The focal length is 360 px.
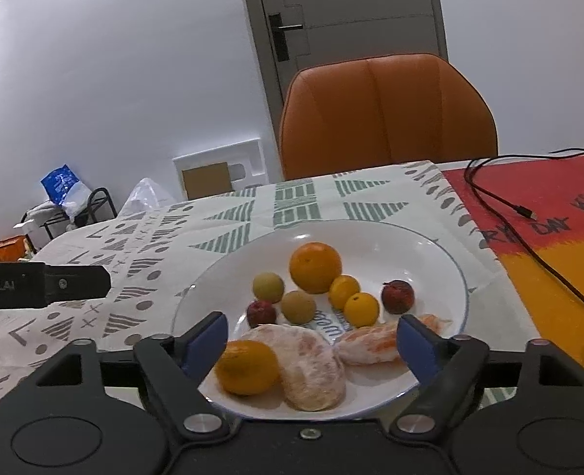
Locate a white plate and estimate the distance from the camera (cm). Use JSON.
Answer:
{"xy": [441, 261], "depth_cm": 24.9}

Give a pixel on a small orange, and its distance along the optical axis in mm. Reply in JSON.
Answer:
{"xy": [247, 367], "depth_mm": 200}

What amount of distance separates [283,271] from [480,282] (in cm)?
16.6

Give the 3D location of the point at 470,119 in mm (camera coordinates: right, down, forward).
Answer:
(378, -251, 678)

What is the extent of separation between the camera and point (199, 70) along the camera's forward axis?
155.7 cm

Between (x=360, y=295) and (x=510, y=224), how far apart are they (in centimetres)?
20.6

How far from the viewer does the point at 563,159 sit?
445mm

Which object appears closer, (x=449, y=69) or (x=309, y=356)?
(x=309, y=356)

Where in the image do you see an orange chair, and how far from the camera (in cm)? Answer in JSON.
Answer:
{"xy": [387, 115], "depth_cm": 75.2}

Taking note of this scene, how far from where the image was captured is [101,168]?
70.78 inches

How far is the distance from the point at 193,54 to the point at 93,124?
0.68 m

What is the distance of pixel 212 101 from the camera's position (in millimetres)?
1627

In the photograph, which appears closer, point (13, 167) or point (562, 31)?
point (562, 31)

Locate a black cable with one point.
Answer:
(538, 261)

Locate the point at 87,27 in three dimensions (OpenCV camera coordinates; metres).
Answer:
(-1.072, -1.068, 1.424)

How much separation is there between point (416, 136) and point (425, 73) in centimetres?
14.9

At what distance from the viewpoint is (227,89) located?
1596 mm

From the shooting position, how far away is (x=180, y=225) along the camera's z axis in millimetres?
493

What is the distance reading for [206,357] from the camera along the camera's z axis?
0.368 feet

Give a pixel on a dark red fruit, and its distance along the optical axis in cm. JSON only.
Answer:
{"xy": [397, 296], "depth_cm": 24.7}

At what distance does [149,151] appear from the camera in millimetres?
1753

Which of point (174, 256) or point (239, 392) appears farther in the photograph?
point (174, 256)
